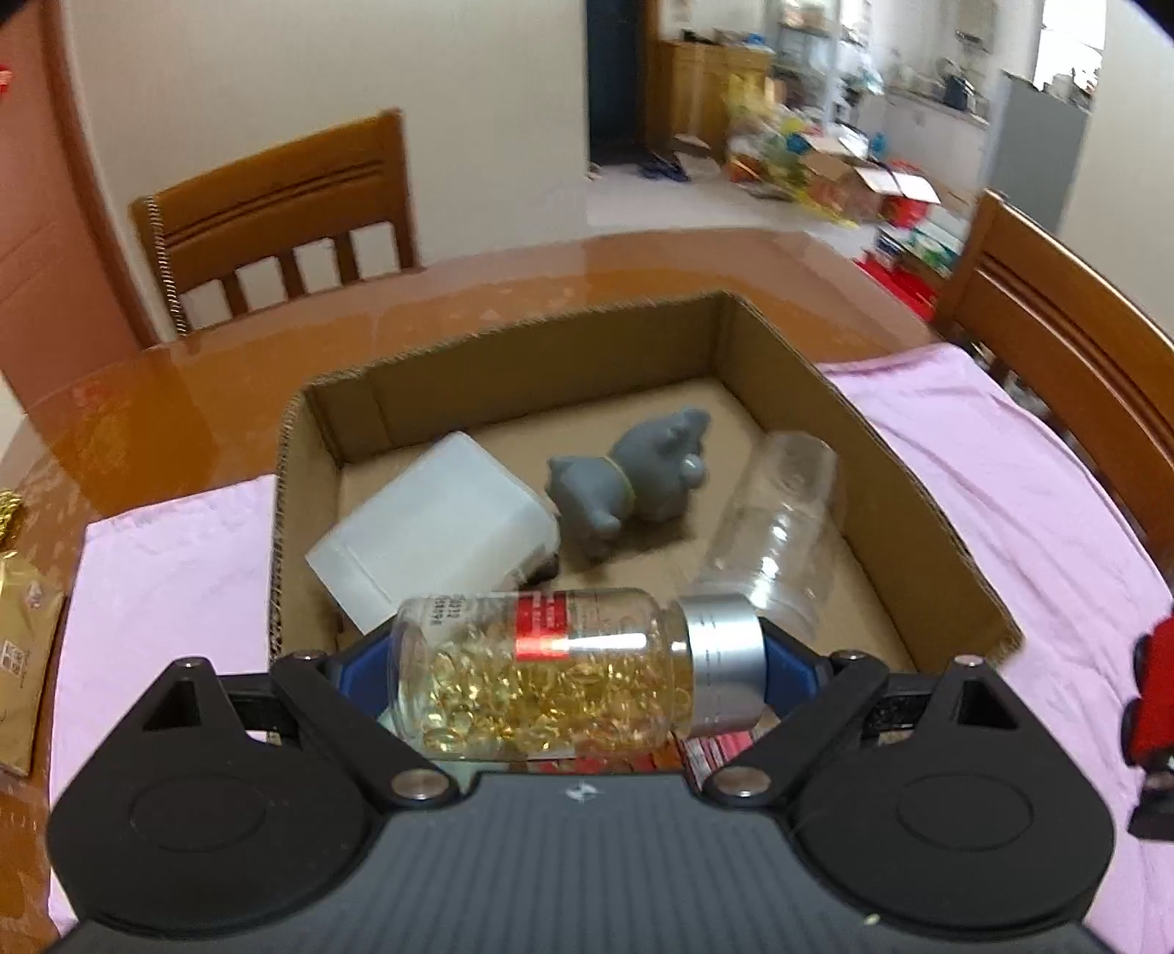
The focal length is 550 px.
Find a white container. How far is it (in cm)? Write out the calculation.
Location: (454, 525)
Edges: (349, 618), (520, 480)
Size in pixels = √((520 − 349)² + (618 − 480)²) = 220 px
Real size ≈ 8.2 cm
Distance = focal length × real size / size in pixels = 550 × 8.2 / 220 = 20.5 cm
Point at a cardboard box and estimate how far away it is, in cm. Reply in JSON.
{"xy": [536, 389], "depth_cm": 30.8}
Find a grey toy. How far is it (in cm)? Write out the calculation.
Location: (646, 478)
Edges: (621, 436), (655, 522)
Size in pixels = √((655 − 621)² + (522 − 436)²) = 92 px
Real size ≈ 4.1 cm
Distance = focal length × real size / size in pixels = 550 × 4.1 / 92 = 24.5 cm
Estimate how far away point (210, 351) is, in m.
0.411
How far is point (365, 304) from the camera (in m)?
0.439
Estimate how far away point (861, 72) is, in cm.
278.3
